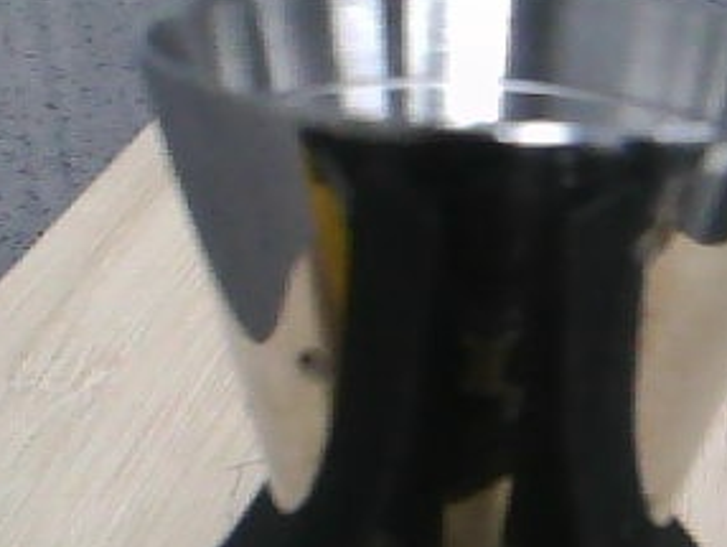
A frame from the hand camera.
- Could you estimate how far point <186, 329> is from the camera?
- 25.4 cm, roughly.
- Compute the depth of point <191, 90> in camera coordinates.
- Maybe 6.9 cm.
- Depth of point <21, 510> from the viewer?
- It's 21.5 cm away.
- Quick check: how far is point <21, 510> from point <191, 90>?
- Best guess: 16.1 cm.
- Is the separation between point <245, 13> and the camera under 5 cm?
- no
